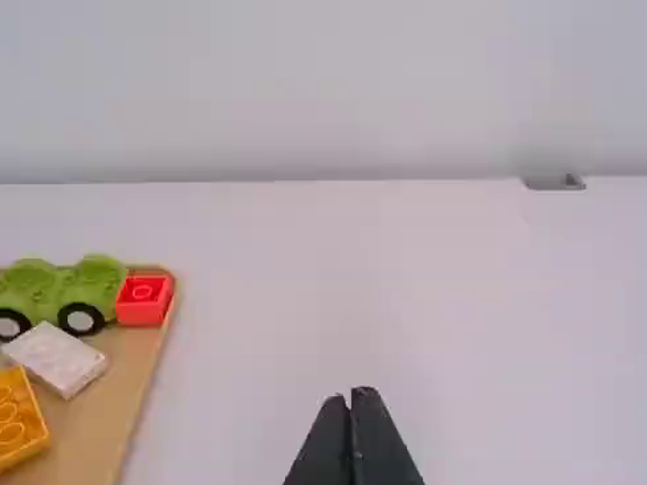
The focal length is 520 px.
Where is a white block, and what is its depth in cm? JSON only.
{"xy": [51, 353], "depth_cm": 33.0}
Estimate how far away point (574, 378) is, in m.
0.340
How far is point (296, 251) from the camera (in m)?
0.456
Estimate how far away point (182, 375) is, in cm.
33.7
